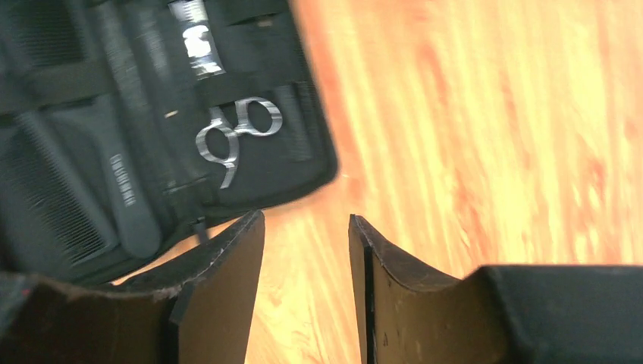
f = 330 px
Tell me the distance from the viewpoint to the case at <296, 175>.
A: 150 mm B: 237 mm
B
What's the distance from my viewpoint to the scissors at <234, 133>?
A: 454 mm B: 218 mm
B
how far is the long black comb at <67, 188> from the point at <203, 293> in real life
A: 296 mm B: 575 mm C: 1118 mm D: 152 mm
D
